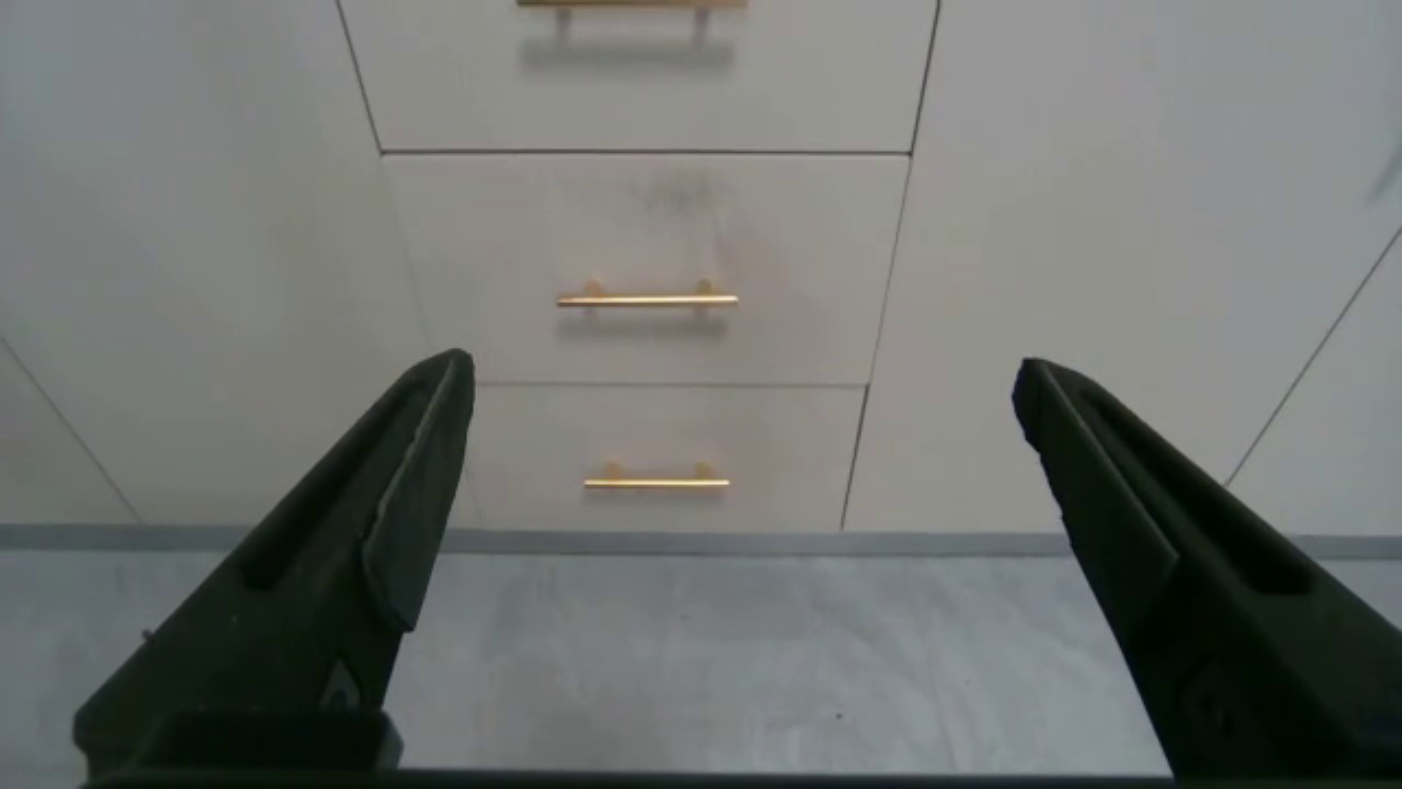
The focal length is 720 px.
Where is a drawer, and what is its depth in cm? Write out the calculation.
Pixel: (780, 75)
Endpoints: (362, 75), (923, 75)
Size in the image = 923 - 362 = 561 px
Actual size ~ 38.3 cm
Distance = focal length * actual size / size in the image = 720 * 38.3 / 561 = 49.2 cm
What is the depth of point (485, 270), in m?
0.584
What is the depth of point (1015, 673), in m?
0.766
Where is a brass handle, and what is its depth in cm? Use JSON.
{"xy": [605, 483], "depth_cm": 71.2}
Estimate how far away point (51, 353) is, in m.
0.667
